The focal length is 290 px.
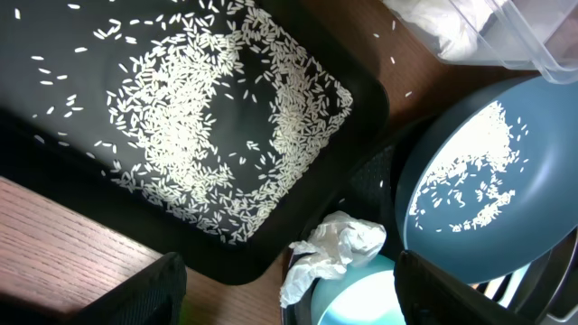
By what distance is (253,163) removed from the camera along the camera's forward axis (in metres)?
0.236

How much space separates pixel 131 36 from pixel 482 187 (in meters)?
0.327

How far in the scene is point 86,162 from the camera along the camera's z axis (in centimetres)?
20.6

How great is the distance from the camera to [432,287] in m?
0.074

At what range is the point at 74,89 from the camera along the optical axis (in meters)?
0.192

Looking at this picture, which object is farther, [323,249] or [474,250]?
[474,250]

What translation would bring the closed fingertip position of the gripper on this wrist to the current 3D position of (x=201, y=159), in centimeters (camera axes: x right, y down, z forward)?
(-6.8, -3.7, 13.0)

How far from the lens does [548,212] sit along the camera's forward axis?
0.959ft

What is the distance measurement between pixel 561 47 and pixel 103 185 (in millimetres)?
321

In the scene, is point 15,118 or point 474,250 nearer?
point 15,118

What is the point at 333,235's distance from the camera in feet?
0.790

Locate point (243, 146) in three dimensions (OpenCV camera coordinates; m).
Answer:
(-0.037, -0.014, 0.230)

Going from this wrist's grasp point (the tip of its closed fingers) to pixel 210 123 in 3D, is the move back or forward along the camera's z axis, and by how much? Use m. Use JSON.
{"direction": "forward", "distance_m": 0.124}

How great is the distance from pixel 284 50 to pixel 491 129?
197 millimetres

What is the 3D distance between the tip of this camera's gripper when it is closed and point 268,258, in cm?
14.2

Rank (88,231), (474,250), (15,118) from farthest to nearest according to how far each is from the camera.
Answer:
1. (474,250)
2. (88,231)
3. (15,118)

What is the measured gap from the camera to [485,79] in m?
0.270

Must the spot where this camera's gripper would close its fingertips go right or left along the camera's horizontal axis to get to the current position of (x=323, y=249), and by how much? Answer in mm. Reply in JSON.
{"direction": "right", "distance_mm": 28}

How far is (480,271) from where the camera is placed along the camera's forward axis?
286 mm

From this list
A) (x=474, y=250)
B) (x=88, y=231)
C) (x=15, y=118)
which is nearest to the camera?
(x=15, y=118)

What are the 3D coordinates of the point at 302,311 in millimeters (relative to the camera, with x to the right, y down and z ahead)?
(11, 133, 265)

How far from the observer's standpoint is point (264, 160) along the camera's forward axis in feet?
0.778

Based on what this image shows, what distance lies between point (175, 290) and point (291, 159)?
0.528 feet

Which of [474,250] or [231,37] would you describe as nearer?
[231,37]

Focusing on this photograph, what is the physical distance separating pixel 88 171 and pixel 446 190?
0.990 feet

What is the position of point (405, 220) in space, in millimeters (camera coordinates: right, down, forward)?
(90, 44, 229)

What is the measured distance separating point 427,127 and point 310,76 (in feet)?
0.369
